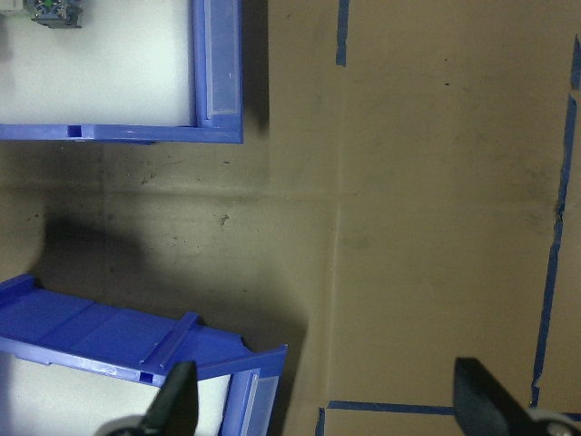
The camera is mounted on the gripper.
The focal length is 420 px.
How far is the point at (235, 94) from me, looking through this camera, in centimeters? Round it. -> The point at (235, 94) sits about 38 cm away.
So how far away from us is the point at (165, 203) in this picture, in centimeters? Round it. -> Close to 46 cm.
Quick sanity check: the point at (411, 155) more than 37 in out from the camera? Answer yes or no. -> No.
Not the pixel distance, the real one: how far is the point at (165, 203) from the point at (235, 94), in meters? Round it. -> About 0.15 m, straight-line.
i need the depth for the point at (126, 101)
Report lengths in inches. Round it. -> 17 in from the camera.
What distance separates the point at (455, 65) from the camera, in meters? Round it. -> 0.43 m or so.
